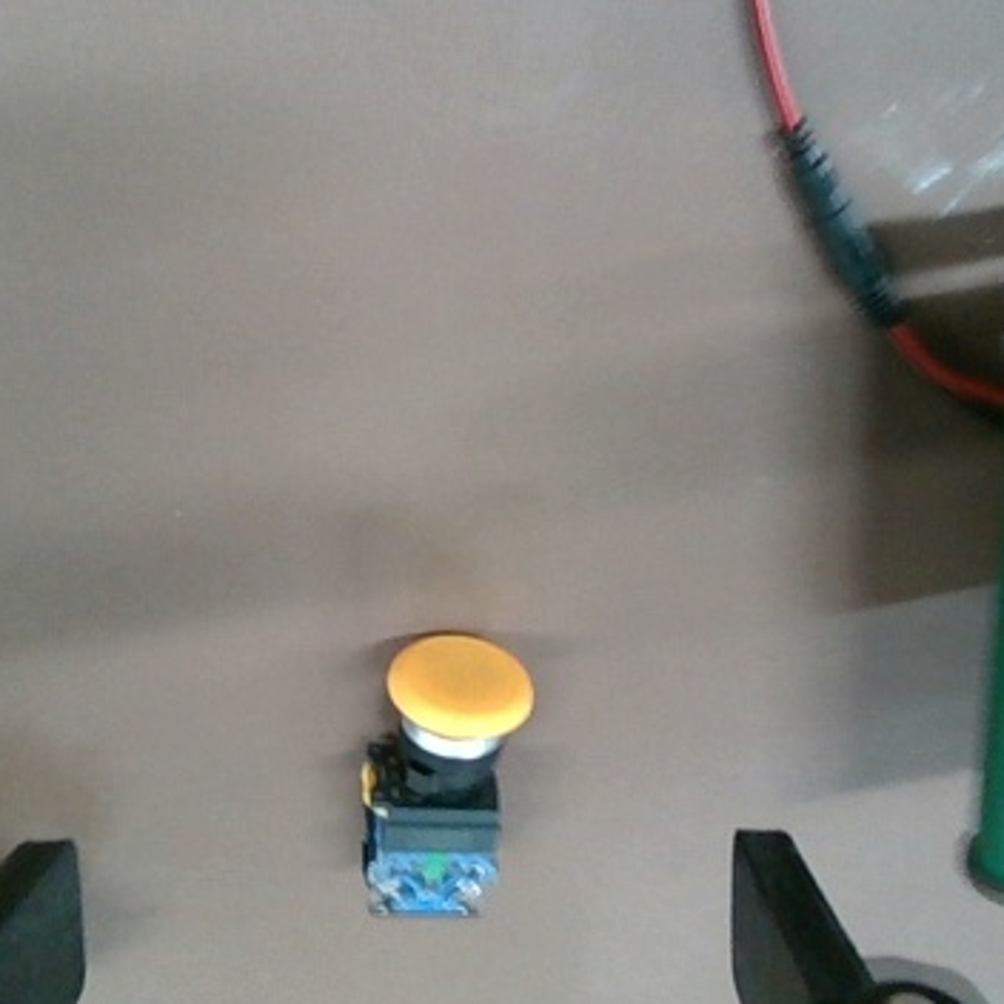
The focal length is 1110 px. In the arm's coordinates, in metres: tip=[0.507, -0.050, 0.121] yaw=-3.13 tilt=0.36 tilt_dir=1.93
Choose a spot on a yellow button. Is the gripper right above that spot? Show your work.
Yellow button: at (457, 685)
Spot straight below the gripper: (372, 468)
Offset right in the picture ~ 0.017 m
Offset up in the picture ~ -0.054 m
Picture right, in the arm's axes = (cos(yaw), sin(yaw)) = (cos(-3.13), sin(-3.13)) = (-1.000, -0.012)
Picture up, in the arm's axes = (-sin(yaw), cos(yaw)) = (0.012, -1.000)
Move = offset right * picture right + offset up * picture up = 0.017 * (-1.000, -0.012) + (-0.054) * (0.012, -1.000) = (-0.018, 0.054) m
Goal = tip + move = (0.507, -0.050) + (-0.018, 0.054) = (0.489, 0.004) m
Length of the move = sqrt((-0.018)**2 + 0.054**2) = 0.057 m
Lined up (within 0.02 m)? 0.057 >= 0.02, so no
